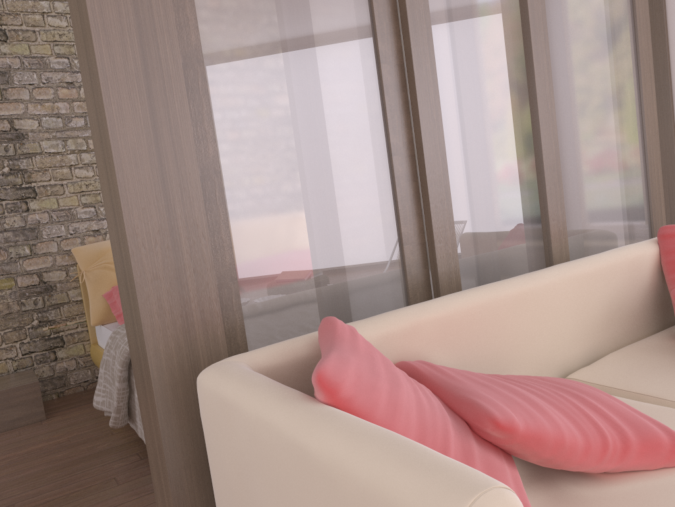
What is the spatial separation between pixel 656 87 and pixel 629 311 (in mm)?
2166

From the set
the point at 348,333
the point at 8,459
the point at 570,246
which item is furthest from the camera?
the point at 8,459

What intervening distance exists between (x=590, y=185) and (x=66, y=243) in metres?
3.25

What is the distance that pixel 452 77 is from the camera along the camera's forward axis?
2025 millimetres

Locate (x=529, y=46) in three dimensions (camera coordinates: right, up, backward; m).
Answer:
(0.71, 0.76, -2.16)

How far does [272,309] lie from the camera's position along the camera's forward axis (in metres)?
1.72

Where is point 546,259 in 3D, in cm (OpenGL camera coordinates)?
(81, -2, -226)

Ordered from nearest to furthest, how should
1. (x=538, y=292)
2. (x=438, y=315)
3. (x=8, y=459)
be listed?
(x=438, y=315)
(x=538, y=292)
(x=8, y=459)

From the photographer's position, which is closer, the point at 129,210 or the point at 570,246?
the point at 129,210

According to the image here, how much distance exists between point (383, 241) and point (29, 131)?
9.66 ft

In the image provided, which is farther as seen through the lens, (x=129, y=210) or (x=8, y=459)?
(x=8, y=459)

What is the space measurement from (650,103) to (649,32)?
0.31 metres

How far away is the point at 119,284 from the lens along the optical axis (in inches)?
60.6

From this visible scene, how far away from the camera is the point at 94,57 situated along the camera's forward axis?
135cm

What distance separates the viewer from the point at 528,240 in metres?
2.24

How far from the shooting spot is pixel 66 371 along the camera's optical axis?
393cm

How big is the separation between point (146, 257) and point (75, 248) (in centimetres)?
279

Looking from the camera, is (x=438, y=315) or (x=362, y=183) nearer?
(x=438, y=315)

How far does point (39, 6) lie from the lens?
382cm

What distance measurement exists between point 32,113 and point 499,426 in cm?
376

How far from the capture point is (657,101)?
3609mm

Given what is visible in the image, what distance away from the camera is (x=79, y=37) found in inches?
57.0

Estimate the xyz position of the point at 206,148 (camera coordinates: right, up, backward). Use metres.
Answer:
(-0.36, 0.28, -1.59)
